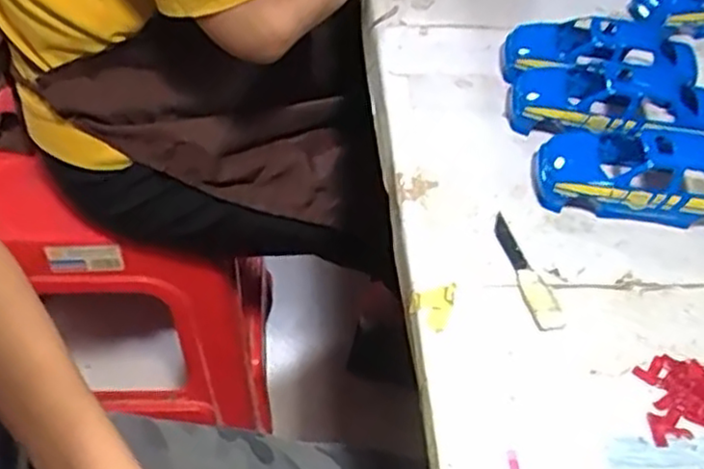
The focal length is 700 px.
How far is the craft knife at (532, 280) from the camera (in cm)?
38.2
